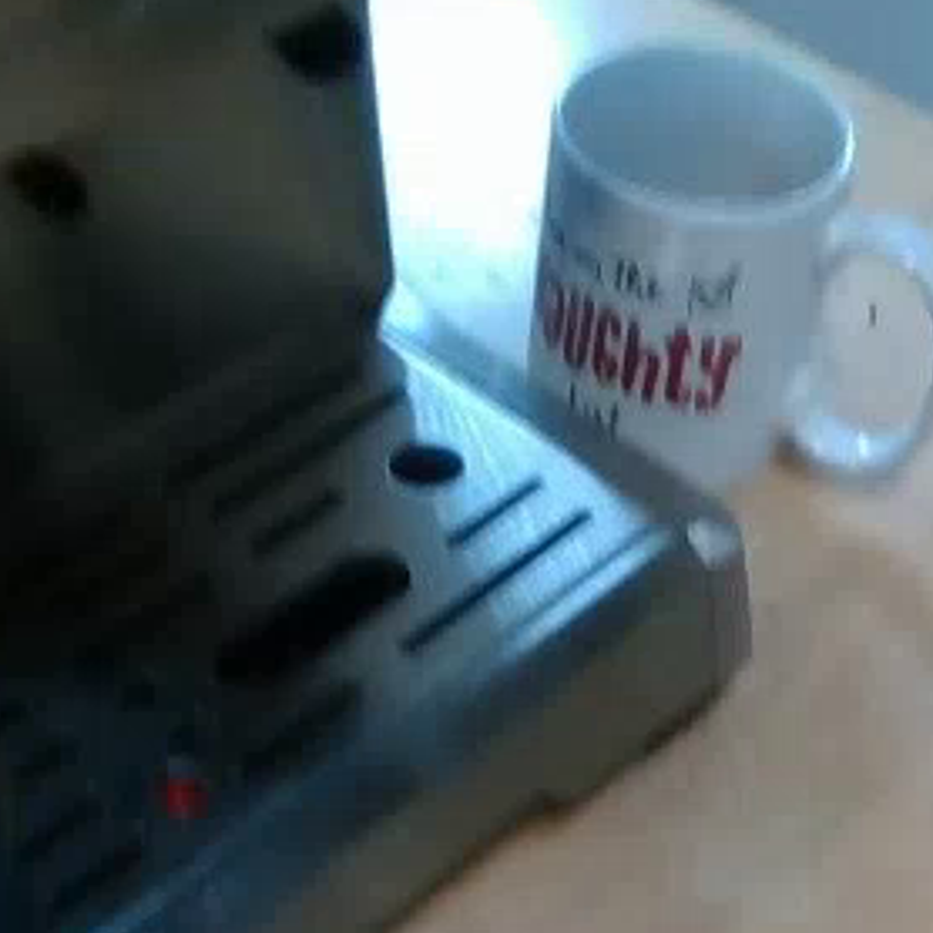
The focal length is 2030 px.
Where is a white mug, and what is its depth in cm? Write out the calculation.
Location: (703, 226)
Edge pixels: (733, 480), (777, 66)
Apparent size = sqrt((777 - 733)^2 + (480 - 66)^2) = 416 px
Real size: about 11.2 cm
Distance = focal length * real size / apparent size = 2030 * 11.2 / 416 = 54.7 cm
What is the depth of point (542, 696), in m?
0.46
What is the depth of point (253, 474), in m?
0.49
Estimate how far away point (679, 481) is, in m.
0.51
